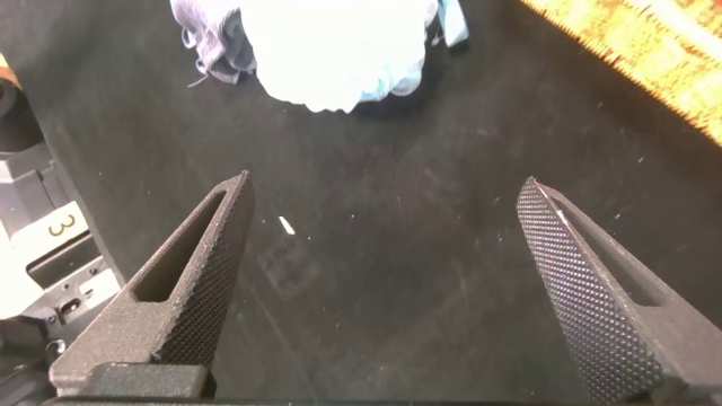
The photo places the spot at (x=680, y=203) at a depth of 23.3 centimeters.
The photo places the spot at (x=421, y=290) at a depth of 28.4 centimeters.
The photo places the spot at (x=130, y=238) at a depth of 39.9 centimeters.
The photo places the spot at (x=417, y=217) at a depth of 29.2 centimeters.
The photo places the spot at (x=64, y=109) at a depth of 45.6 centimeters.
